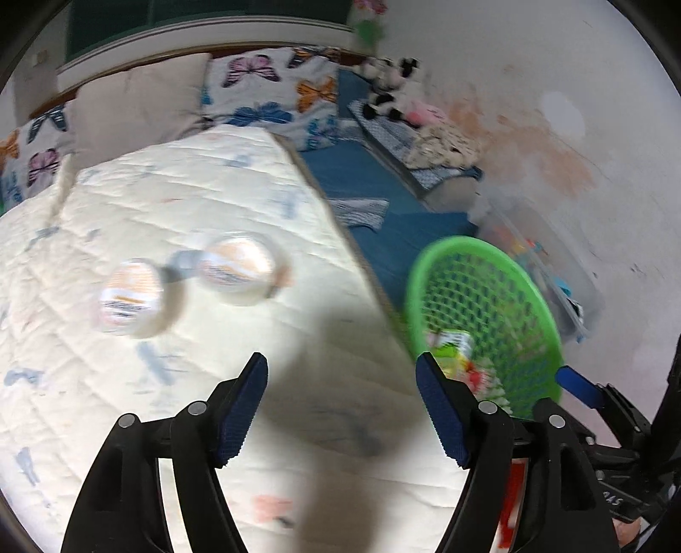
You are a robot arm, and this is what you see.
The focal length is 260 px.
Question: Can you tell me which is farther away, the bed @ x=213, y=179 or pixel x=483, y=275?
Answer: pixel x=483, y=275

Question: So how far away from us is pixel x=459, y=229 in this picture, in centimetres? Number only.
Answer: 87.0

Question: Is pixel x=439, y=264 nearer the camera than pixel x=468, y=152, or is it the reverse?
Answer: pixel x=439, y=264

